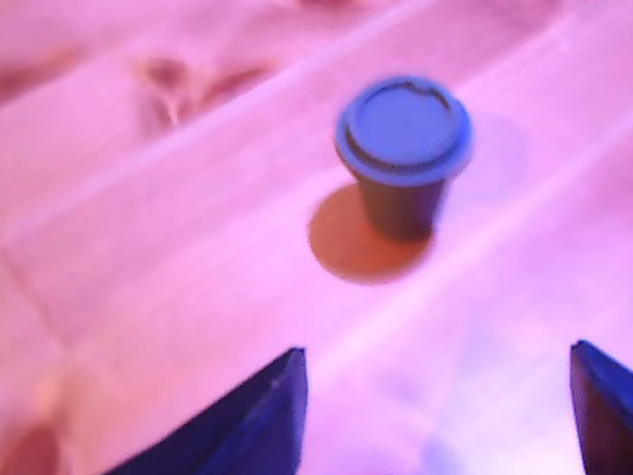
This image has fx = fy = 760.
Width-wise, the cup at (x=405, y=129) comes in at 3.3 centimetres.
Relative to the camera, the cup at (x=405, y=129) sits at a depth of 19.7 centimetres.
